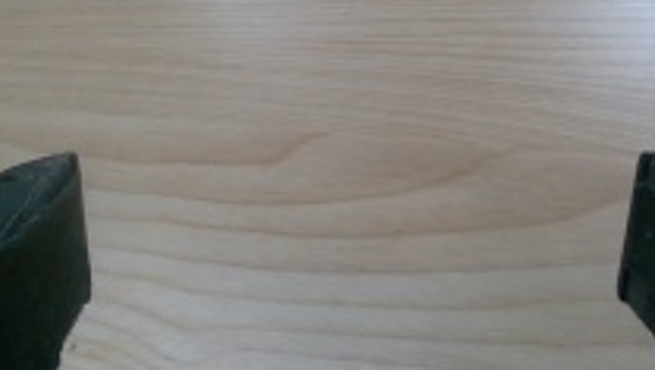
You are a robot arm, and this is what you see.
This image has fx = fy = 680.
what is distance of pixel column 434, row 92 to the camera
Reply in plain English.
199 millimetres from the camera.

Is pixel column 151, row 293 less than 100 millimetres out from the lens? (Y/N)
N

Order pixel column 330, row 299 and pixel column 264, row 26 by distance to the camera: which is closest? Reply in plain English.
Closer: pixel column 330, row 299

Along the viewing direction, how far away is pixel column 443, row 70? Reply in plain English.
It's 204 millimetres away.

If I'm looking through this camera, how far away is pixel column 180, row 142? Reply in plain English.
The camera is 211 millimetres from pixel column 180, row 142.

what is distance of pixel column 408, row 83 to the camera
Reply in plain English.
I'd estimate 204 millimetres.

